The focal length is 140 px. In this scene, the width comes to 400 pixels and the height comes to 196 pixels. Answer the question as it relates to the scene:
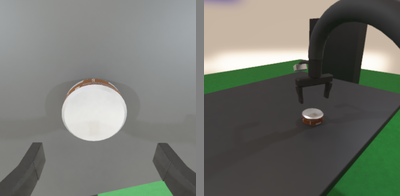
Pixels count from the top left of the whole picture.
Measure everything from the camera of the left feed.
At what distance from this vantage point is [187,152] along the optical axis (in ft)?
0.842

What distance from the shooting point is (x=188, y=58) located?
0.616ft

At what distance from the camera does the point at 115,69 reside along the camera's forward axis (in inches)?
7.34

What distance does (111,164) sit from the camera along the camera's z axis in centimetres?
26.0

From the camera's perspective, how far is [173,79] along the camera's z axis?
19.8cm

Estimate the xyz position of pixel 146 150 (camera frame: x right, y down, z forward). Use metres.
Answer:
(0.087, 0.095, 0.249)

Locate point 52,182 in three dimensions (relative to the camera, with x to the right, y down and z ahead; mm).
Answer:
(-97, 179, 272)

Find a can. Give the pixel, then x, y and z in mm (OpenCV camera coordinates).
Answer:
(93,110), at (-6, 16, 169)

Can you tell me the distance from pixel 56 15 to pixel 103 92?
10.3cm

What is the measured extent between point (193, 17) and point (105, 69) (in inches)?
4.46

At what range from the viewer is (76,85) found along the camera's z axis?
17.6 centimetres

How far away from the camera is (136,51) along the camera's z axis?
17.9 cm

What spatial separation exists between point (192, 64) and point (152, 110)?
7.9 cm

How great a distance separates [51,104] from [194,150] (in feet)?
0.868

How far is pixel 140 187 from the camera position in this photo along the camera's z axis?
149.8 cm
